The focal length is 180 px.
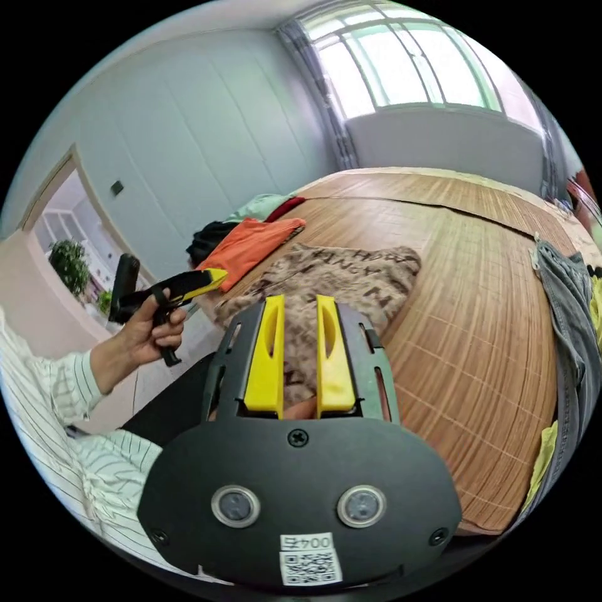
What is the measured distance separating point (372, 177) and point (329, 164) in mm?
1411

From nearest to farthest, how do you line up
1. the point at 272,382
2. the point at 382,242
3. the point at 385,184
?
the point at 272,382 → the point at 382,242 → the point at 385,184

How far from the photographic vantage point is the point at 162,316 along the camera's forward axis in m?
0.225

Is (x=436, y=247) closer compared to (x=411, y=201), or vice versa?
(x=436, y=247)

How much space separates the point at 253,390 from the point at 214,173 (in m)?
1.888

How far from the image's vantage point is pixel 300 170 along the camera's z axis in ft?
5.550

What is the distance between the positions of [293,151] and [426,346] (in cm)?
225.6

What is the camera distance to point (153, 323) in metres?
0.222

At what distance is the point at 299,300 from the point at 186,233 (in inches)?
63.54

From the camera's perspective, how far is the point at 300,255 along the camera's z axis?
427 millimetres

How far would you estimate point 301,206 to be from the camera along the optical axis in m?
0.862

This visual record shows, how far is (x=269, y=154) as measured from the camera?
4.635ft

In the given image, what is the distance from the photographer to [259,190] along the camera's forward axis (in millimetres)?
1553

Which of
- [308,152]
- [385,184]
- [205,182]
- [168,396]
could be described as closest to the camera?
[168,396]

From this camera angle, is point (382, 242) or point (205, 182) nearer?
point (382, 242)

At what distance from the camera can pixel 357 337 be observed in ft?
0.286

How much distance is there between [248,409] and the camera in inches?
2.38

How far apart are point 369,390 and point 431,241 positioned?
47.7cm

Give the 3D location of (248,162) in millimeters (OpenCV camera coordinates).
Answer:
(-553, -1427, 1343)

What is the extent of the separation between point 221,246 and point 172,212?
1075mm

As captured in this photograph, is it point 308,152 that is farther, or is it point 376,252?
point 308,152

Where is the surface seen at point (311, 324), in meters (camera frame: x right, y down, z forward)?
(0.011, 0.025, 0.256)

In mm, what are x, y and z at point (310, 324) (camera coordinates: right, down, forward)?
(9, 25, 256)
